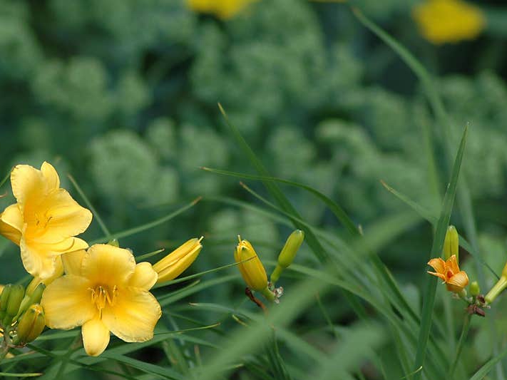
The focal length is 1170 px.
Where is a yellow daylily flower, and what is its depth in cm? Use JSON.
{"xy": [103, 296], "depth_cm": 68.8}
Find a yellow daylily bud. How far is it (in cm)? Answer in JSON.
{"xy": [252, 268], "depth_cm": 70.0}
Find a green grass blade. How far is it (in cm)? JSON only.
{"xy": [438, 252], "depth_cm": 69.1}
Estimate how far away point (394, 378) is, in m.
0.718
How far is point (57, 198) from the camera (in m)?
0.699
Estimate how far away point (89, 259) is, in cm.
67.8
